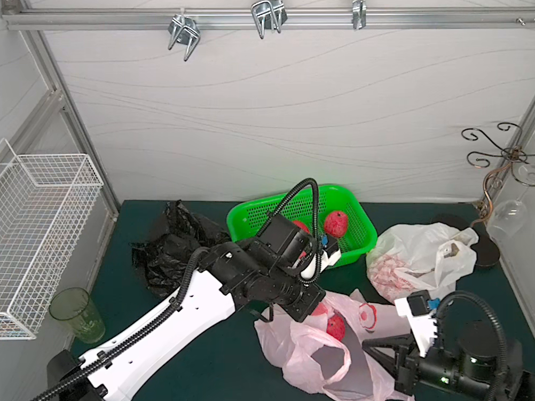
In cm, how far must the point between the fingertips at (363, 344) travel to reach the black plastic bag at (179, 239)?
54.0
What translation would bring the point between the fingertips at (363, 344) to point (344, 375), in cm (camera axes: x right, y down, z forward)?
-4.0, 3.5, -5.2
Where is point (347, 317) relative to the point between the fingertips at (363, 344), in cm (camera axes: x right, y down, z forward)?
-1.4, -2.8, 8.2
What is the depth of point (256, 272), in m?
0.504
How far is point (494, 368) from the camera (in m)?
0.485
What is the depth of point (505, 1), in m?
0.828
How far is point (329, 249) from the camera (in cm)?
65.1
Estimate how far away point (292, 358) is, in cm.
72.2
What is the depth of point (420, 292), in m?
0.594
